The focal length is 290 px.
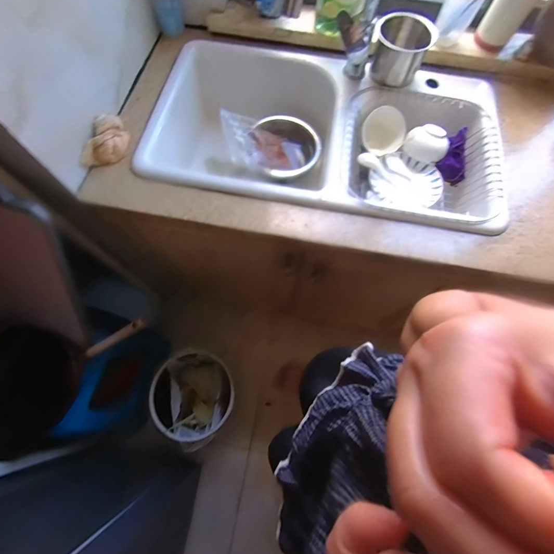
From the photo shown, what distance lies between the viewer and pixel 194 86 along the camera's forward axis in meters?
0.828

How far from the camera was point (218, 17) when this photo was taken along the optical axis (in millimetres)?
795

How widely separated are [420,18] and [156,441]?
1584mm

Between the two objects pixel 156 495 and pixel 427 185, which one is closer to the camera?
pixel 427 185

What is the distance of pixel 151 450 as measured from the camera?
1.147 m

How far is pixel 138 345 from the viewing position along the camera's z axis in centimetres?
126.3

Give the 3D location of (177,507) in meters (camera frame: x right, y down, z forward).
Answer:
(-0.366, 0.851, 1.079)

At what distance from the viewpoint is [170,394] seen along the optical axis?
101.6 cm

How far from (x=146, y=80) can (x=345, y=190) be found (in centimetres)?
60.1

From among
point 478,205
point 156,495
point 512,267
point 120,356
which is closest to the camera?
point 512,267

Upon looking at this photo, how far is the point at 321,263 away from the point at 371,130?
0.373 m

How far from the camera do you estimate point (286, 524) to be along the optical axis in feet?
1.275

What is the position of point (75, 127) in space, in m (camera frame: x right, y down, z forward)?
(-0.435, -0.323, 0.633)

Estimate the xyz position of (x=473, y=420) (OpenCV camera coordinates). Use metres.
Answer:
(0.050, 0.037, 0.075)

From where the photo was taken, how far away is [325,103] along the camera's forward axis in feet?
2.698

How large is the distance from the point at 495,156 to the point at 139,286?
4.011 ft

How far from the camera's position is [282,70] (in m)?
0.794

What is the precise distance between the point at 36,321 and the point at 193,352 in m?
0.460

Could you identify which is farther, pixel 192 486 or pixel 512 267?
pixel 192 486

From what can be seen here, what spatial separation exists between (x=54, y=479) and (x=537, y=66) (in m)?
1.785

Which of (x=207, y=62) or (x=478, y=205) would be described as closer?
(x=478, y=205)

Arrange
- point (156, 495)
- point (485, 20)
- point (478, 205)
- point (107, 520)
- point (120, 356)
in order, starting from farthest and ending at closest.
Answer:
1. point (120, 356)
2. point (156, 495)
3. point (107, 520)
4. point (485, 20)
5. point (478, 205)

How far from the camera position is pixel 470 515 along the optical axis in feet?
0.230
